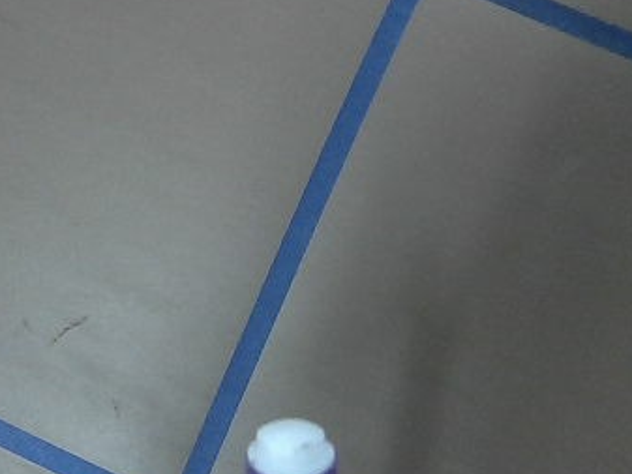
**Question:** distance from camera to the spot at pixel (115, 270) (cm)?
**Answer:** 34.2 cm

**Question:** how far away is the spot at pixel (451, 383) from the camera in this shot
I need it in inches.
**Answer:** 13.6 in

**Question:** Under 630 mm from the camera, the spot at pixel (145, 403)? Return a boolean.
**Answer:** true

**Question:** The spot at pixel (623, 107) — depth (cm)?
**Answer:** 34.8 cm

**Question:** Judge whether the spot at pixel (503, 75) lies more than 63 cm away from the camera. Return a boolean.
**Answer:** false

